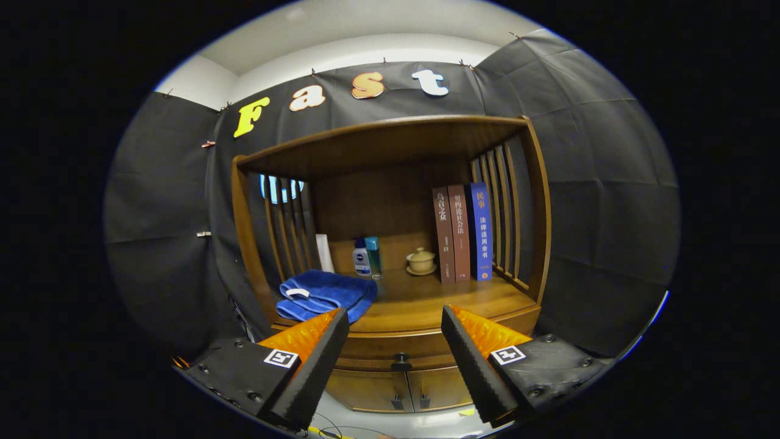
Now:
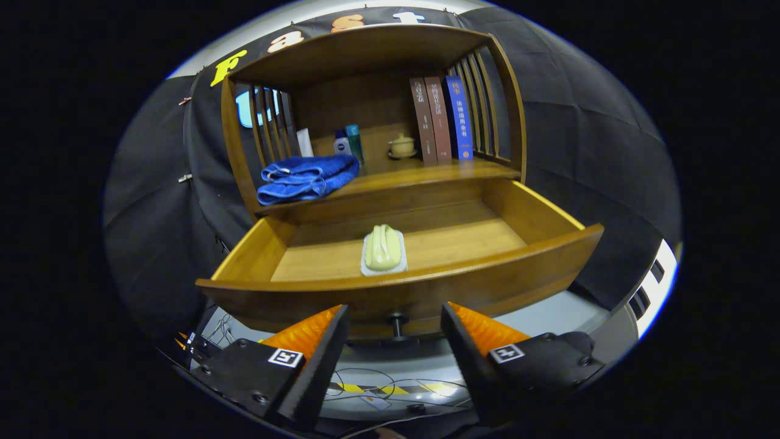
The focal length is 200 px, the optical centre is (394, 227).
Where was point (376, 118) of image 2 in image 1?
[397, 225]
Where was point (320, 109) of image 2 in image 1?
[339, 206]
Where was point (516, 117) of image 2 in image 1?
[541, 248]
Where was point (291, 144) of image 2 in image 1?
[309, 247]
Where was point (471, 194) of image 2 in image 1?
hidden
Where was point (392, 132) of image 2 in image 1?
[411, 243]
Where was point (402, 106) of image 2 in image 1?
[423, 210]
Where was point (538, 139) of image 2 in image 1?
[556, 226]
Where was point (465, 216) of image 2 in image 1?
hidden
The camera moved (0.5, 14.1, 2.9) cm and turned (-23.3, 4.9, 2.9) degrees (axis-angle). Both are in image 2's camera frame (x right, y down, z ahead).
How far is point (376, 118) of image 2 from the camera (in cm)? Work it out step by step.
Same point in image 1: (397, 225)
Lens distortion: too large to triangulate
Depth ≈ 54.2 cm
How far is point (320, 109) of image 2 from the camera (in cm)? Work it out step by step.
Same point in image 1: (339, 206)
Lens distortion: too large to triangulate
Depth ≈ 50.7 cm
